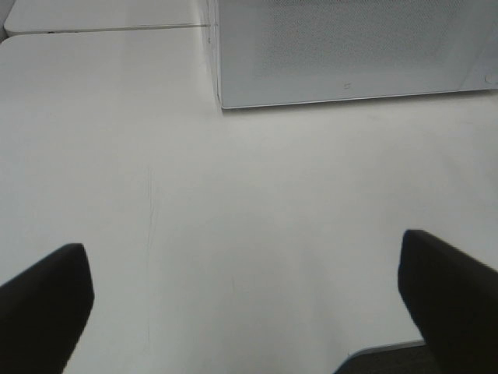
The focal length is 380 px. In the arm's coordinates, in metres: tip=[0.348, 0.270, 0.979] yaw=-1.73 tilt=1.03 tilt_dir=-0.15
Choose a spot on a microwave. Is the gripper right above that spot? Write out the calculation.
Microwave: at (350, 54)
Spot straight below the gripper: below the picture
Gap right in the picture: about 0.136 m
Gap up in the picture: about 0.371 m
Picture right, in the arm's axes = (cos(yaw), sin(yaw)) = (cos(-1.73), sin(-1.73)) = (-0.159, -0.987)
Picture up, in the arm's axes = (-sin(yaw), cos(yaw)) = (0.987, -0.159)
Move = gap right * picture right + gap up * picture up = 0.136 * (-0.159, -0.987) + 0.371 * (0.987, -0.159) = (0.345, -0.193) m
Goal = tip + move = (0.348, 0.270) + (0.345, -0.193) = (0.693, 0.077) m
Length of the move = sqrt(0.345^2 + (-0.193)^2) = 0.395 m
Lined up (within 0.02 m)? 0.395 >= 0.02, so no
